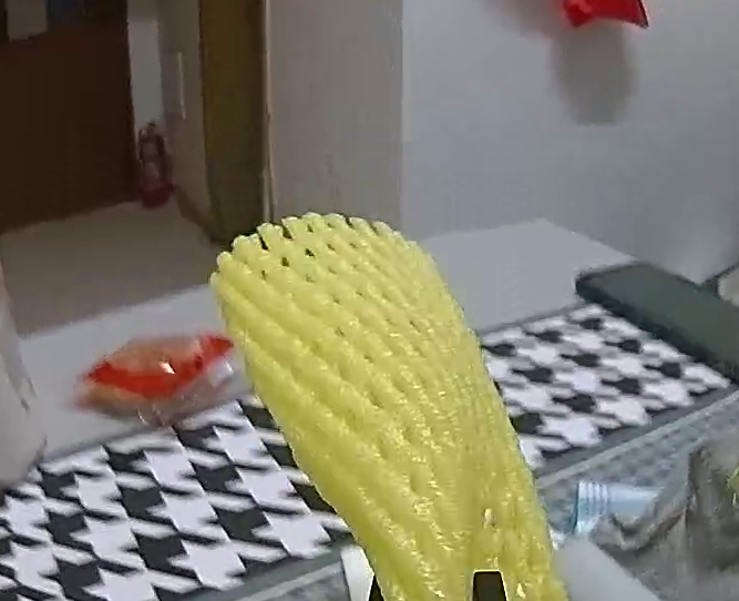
Is the surface at (601, 64) located more distant from the camera compared to the surface at (589, 260)?

Yes.

Is the surface at (548, 24) located more distant from the camera compared to the surface at (70, 123)?

No.

Is the surface at (290, 503) located more distant from the camera compared to the surface at (468, 27)?

No.

Report the depth value at the surface at (150, 26).

3.38 m.

What is the direct line distance between the surface at (150, 26) and the surface at (468, 27)?

2.66 m.

